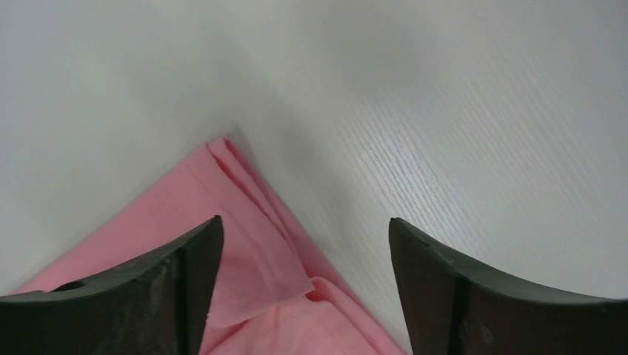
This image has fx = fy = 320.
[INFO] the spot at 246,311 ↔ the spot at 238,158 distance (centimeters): 10
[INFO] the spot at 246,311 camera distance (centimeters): 20
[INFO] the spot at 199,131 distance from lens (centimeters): 21
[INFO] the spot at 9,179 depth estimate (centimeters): 21
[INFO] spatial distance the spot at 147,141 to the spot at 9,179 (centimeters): 10
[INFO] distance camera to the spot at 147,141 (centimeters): 21
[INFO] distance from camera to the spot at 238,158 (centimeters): 21
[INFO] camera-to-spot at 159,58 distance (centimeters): 20
